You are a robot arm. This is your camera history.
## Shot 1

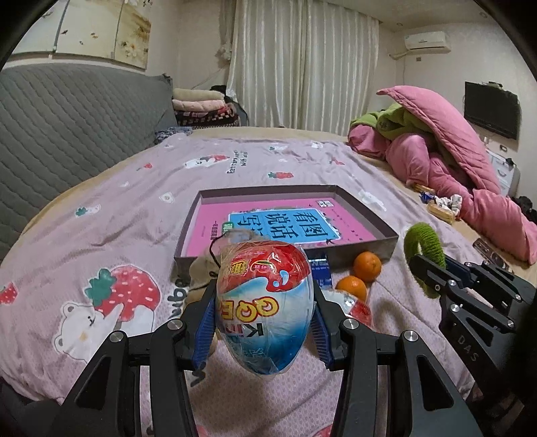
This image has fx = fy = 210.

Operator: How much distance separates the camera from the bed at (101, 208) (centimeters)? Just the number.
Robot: 37.1
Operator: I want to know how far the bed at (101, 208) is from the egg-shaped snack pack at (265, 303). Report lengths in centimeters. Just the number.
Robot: 48.6
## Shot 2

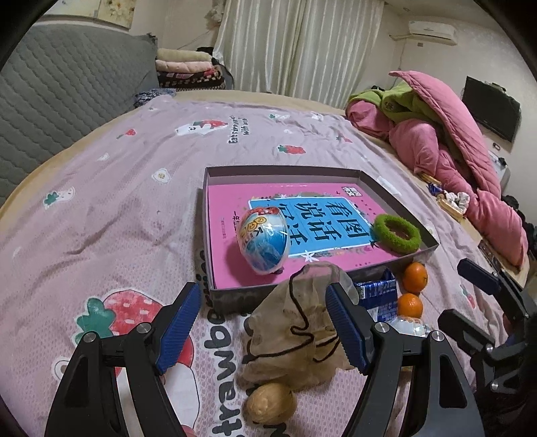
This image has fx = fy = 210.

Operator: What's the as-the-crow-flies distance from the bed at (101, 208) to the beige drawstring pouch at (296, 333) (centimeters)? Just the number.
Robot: 29.7
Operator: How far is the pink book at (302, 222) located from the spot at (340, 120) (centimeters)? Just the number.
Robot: 81.7
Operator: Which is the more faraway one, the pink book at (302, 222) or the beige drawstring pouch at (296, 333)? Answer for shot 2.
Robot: pink book
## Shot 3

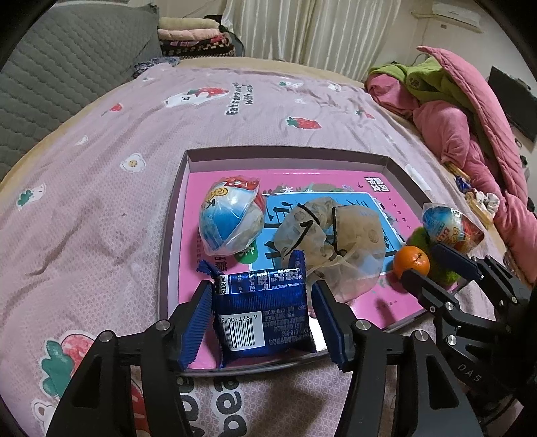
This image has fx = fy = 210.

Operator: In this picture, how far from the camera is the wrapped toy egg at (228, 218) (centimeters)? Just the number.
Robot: 13.7
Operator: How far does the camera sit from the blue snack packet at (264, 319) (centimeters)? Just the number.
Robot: 10.8
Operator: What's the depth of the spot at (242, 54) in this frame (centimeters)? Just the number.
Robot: 174.8
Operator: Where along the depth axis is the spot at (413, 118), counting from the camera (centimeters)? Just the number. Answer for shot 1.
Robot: 63.0
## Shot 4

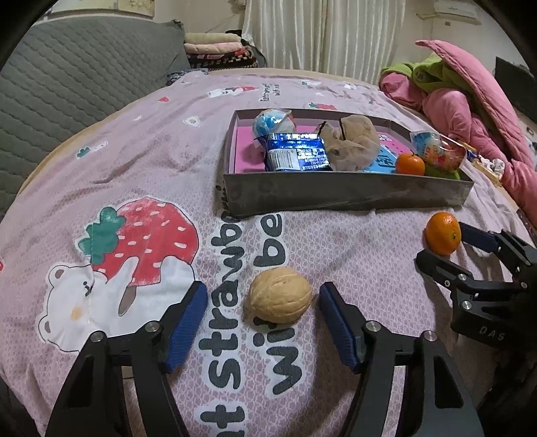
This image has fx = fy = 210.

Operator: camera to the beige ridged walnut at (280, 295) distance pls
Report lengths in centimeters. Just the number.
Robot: 9.7
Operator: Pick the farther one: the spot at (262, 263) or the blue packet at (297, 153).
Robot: blue packet at (297, 153)
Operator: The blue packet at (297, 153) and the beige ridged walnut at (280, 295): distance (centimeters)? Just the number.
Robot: 12.0
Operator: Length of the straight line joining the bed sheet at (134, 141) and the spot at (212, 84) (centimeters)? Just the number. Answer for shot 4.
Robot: 48.6
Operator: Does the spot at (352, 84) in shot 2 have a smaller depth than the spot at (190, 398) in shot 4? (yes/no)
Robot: No.
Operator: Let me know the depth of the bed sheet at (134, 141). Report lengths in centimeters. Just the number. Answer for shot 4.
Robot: 27.1
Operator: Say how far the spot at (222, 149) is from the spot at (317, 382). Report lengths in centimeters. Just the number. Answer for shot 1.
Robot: 85.5
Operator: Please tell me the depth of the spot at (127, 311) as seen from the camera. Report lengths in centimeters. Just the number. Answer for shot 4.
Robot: 10.4
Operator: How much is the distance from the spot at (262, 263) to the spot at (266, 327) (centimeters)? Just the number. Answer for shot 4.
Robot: 4.1
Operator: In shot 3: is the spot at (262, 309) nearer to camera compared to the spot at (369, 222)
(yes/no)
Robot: Yes.
